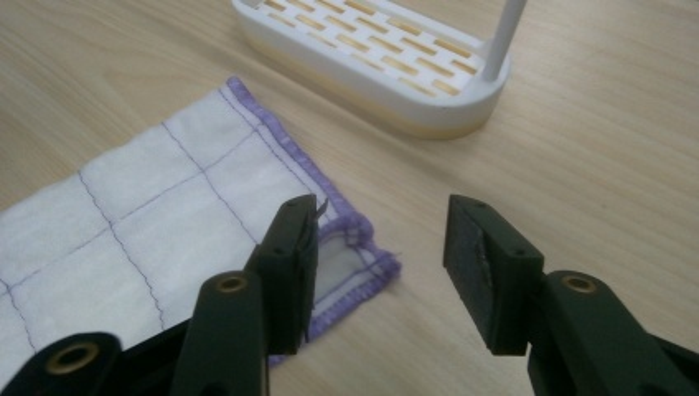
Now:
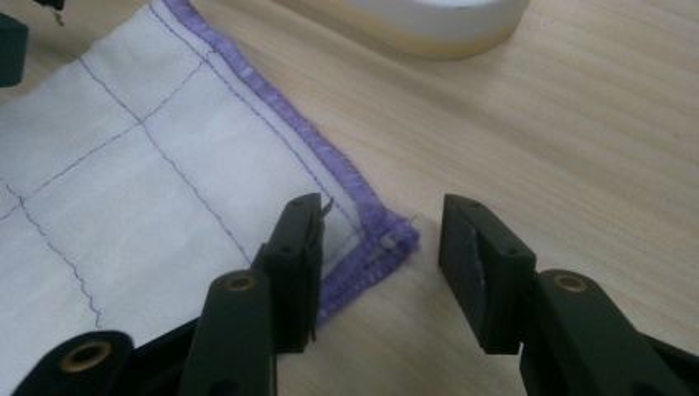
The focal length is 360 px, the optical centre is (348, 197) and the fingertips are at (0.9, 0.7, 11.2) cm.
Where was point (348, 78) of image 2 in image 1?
[360, 149]
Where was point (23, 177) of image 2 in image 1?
[114, 207]
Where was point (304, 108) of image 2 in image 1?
[326, 169]
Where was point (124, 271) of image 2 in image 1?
[183, 281]
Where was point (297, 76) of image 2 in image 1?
[322, 145]
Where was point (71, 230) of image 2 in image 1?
[147, 248]
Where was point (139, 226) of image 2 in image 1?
[197, 248]
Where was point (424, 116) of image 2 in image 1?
[416, 180]
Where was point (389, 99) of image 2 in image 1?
[391, 167]
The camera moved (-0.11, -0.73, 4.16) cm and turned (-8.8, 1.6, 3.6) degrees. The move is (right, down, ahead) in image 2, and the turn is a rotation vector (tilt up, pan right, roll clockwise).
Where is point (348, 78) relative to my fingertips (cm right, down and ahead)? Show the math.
In image 1: (360, 149)
Lens distortion: small
Corrected for the turn = (360, 149) rotated by (8.8, -1.6, -3.6) degrees = (345, 91)
Shift in y = 91 - 78 = 13 px
Pixels from centre = 91 - 197 = -106 px
Depth = (focal length * move down - pixels from centre * move ahead) / shift = (360 * (-0.73) - (-106) * 4.16) / 13 = (-262.8 - (-440.96)) / 13 = 178.16 / 13 = 13.7 cm
Right of the camera = (x - centre x) * depth / focal length = (348 - 348) * 13.7 / 360 = 0.0 cm
Down from the camera = (y - centre y) * depth / focal length = (78 - 197) * 13.7 / 360 = -4.5 cm
Offset = (right, down, depth) - fingertips = (0.0, -4.5, 13.7) - (0.9, 0.7, 11.2) = (-0.9, -5.2, 2.5) cm
Between the fingers? no
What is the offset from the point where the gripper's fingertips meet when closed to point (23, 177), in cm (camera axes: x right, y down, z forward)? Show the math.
In image 1: (114, 207)
Lens distortion: small
Corrected for the turn = (114, 207) rotated by (8.8, -1.6, -3.6) degrees = (98, 167)
Shift in x = 98 - 23 = 75 px
Pixels from centre = 98 - 348 = -250 px
Depth = (focal length * move right - pixels from centre * move ahead) / shift = (360 * (-0.11) - (-250) * 4.16) / 75 = (-39.6 - (-1040)) / 75 = 1000.4 / 75 = 13.3 cm
Right of the camera = (x - centre x) * depth / focal length = (23 - 348) * 13.3 / 360 = -12.0 cm
Down from the camera = (y - centre y) * depth / focal length = (177 - 197) * 13.3 / 360 = -0.7 cm
Offset = (right, down, depth) - fingertips = (-12.0, -0.7, 13.3) - (0.9, 0.7, 11.2) = (-12.9, -1.4, 2.1) cm
Between the fingers? no
